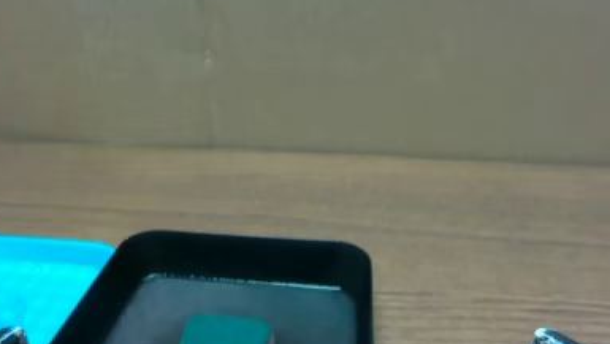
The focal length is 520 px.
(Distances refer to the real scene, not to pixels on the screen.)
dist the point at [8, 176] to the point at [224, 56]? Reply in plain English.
The point at [224, 56] lies at a distance from the point at [8, 176] of about 28.7 centimeters.
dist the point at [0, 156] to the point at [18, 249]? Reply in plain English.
The point at [18, 249] lies at a distance from the point at [0, 156] of about 26.0 centimeters.
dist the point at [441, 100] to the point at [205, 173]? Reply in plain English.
The point at [205, 173] lies at a distance from the point at [441, 100] of about 28.1 centimeters.
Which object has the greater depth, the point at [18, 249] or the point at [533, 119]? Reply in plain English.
Between the point at [18, 249] and the point at [533, 119], the more distant from the lens is the point at [533, 119].
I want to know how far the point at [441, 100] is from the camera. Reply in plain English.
The depth of the point at [441, 100] is 59.1 centimeters.
